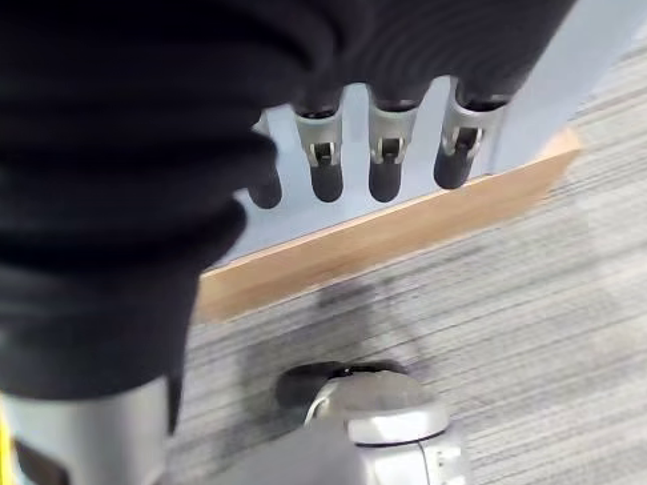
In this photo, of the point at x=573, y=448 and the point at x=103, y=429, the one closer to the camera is the point at x=103, y=429.
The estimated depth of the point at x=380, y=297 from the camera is 25.0 inches.
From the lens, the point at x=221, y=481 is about 8.9 inches away.
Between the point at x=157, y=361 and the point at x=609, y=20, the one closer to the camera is the point at x=157, y=361.
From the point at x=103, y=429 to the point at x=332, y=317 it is 22.7 inches.
